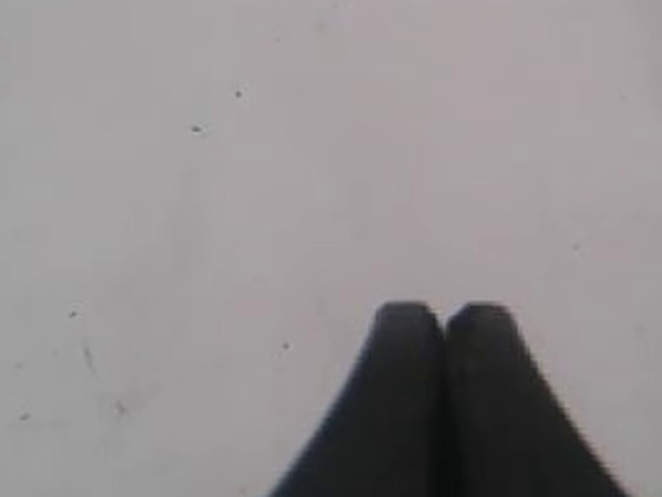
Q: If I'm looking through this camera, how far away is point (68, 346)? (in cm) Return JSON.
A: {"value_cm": 29.0}
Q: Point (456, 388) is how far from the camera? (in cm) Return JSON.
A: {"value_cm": 9.9}
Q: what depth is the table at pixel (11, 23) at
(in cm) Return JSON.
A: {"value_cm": 36.8}
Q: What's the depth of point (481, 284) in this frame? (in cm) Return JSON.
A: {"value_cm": 28.5}
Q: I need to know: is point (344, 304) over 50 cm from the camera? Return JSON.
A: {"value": false}
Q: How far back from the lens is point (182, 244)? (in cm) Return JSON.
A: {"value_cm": 30.4}
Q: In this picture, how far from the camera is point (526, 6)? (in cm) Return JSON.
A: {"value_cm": 34.7}
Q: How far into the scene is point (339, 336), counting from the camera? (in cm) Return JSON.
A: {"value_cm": 28.2}
